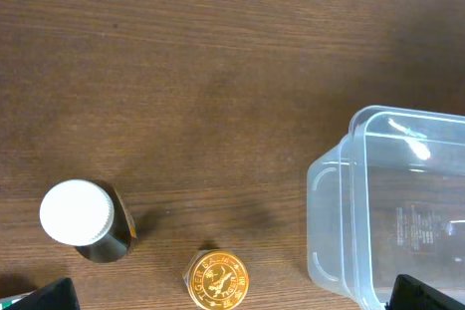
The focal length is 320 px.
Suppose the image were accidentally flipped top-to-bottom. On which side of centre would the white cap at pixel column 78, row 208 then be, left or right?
left

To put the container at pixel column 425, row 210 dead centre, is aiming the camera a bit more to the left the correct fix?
no

